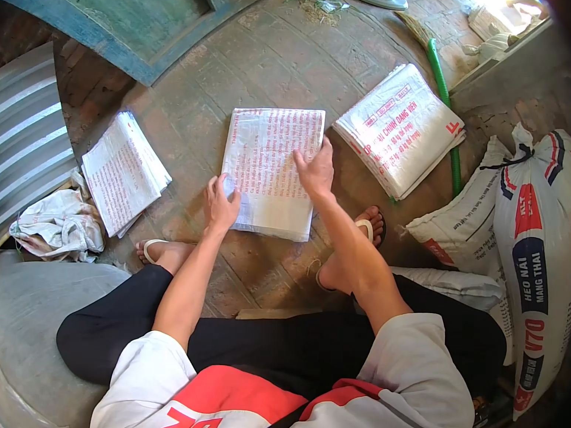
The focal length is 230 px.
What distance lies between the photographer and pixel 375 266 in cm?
34.7

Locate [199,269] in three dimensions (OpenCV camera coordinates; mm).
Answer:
(-167, 110, 415)

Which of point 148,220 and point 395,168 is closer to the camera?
point 395,168

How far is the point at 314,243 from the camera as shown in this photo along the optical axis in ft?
2.053

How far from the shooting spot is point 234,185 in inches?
23.88

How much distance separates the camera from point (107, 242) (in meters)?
0.656

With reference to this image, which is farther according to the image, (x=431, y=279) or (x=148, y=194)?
(x=148, y=194)

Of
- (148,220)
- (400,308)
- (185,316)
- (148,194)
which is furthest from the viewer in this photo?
(148,220)

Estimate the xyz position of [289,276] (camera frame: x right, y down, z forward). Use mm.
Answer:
(12, 178, 634)

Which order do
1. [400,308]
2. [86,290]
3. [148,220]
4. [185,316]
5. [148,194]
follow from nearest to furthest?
[400,308]
[185,316]
[86,290]
[148,194]
[148,220]

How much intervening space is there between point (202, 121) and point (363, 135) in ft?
1.537

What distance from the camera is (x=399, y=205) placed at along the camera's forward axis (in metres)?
0.592

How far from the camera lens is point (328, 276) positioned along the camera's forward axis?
0.506 meters

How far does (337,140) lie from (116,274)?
77.9 centimetres

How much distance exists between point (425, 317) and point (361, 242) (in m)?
0.176

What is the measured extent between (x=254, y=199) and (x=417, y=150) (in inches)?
18.58

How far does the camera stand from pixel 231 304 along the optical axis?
2.110 feet

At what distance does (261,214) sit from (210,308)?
0.353 meters

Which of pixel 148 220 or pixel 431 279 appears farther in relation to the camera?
pixel 148 220

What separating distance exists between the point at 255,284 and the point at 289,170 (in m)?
0.337

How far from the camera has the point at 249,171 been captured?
0.594 metres

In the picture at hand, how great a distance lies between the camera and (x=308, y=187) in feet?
1.645

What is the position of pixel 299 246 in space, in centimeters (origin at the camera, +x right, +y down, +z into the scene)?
(4.0, 9.0, 62.5)
